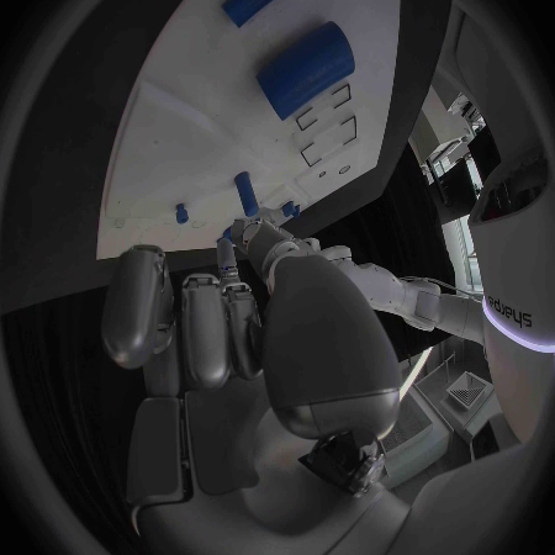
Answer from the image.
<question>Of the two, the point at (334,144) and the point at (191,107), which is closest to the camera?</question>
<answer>It's the point at (191,107).</answer>
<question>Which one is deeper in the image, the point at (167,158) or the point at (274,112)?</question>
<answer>the point at (274,112)</answer>
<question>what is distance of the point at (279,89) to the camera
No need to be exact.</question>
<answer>Roughly 75 millimetres from the viewpoint.</answer>
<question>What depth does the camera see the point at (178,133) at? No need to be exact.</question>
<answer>Roughly 86 millimetres.</answer>
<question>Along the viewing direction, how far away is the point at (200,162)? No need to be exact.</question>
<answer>Roughly 120 millimetres.</answer>
